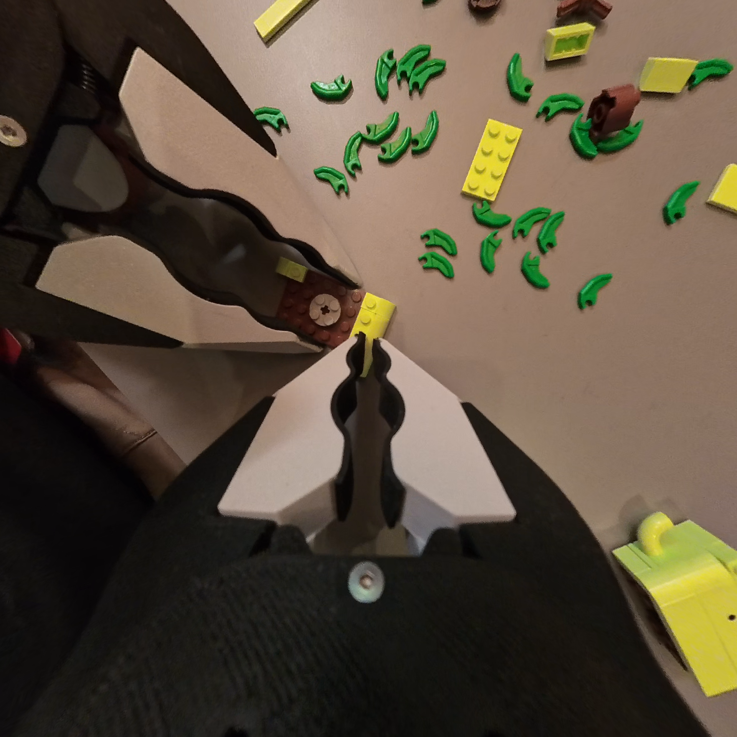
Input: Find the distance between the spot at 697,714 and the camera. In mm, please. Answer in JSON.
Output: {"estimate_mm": 170}
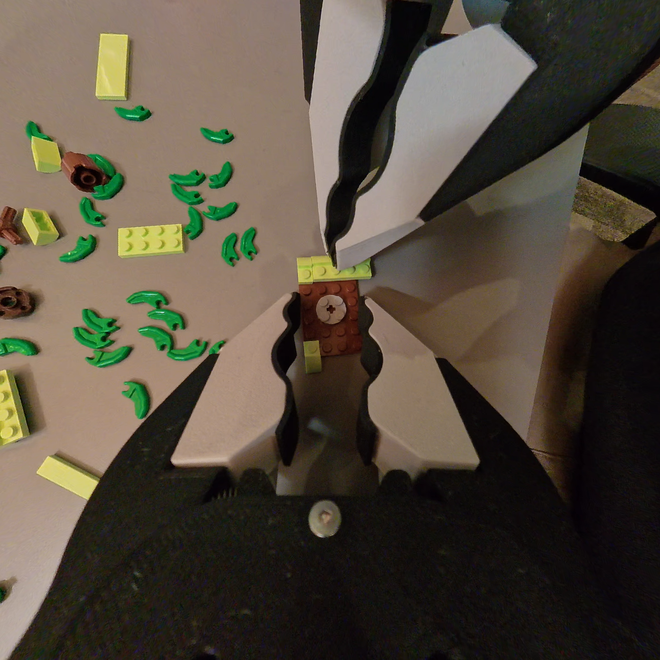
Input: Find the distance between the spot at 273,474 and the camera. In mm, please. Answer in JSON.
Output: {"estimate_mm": 126}
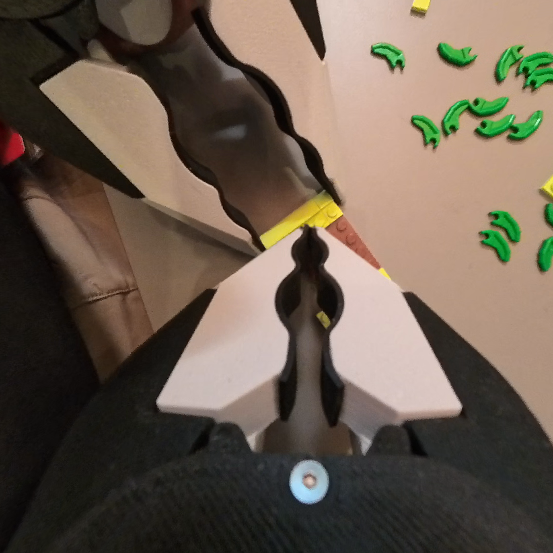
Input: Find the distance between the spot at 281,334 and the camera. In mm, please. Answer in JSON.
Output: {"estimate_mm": 82}
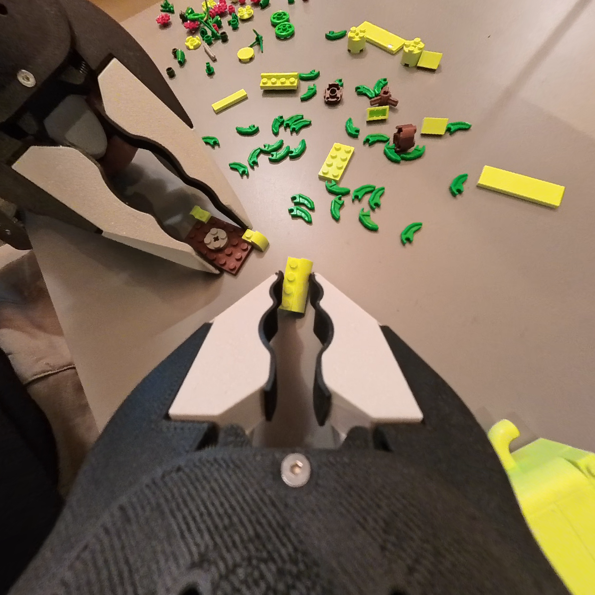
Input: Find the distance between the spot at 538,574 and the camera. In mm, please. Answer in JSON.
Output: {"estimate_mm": 41}
